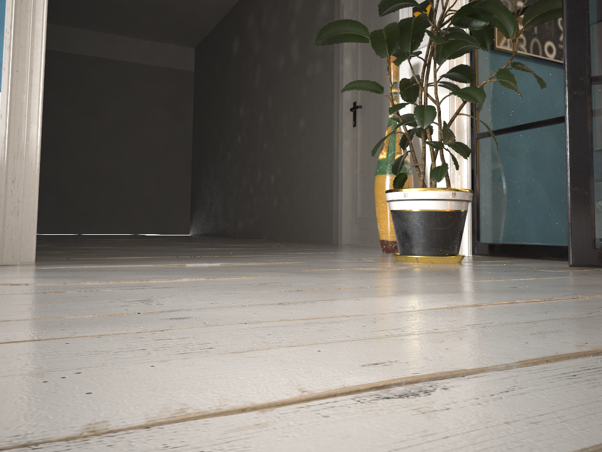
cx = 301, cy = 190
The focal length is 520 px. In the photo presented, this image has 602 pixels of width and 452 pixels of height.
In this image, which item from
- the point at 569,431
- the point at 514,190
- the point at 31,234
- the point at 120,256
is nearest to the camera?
the point at 569,431

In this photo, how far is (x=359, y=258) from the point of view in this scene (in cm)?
231

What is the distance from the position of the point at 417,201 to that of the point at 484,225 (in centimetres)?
87

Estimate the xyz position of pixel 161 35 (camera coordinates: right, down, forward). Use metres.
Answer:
(-2.11, -2.34, 7.85)

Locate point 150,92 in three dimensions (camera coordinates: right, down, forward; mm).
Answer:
(-2334, -1511, 8049)

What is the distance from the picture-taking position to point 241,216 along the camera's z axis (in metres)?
6.17

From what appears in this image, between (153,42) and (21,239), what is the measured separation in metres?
6.89

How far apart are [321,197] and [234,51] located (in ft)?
9.97

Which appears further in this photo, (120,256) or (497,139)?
(497,139)

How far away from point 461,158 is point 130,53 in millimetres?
6499

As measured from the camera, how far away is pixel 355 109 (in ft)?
13.7

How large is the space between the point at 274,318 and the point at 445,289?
0.55 metres

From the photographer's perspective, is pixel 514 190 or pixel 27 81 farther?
pixel 514 190

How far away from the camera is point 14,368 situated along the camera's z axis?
483 mm

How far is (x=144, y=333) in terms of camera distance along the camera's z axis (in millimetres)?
646

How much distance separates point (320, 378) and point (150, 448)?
0.17 meters

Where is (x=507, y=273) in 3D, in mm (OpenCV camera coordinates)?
(639, 257, 1613)

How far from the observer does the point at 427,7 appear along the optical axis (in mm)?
2971

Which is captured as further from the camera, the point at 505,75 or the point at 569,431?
the point at 505,75

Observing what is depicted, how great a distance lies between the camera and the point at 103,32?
7767 millimetres

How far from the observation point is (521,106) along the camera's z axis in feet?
8.40

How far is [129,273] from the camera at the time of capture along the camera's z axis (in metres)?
1.46

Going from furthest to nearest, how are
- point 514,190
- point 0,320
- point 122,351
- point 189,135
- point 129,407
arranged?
point 189,135 → point 514,190 → point 0,320 → point 122,351 → point 129,407
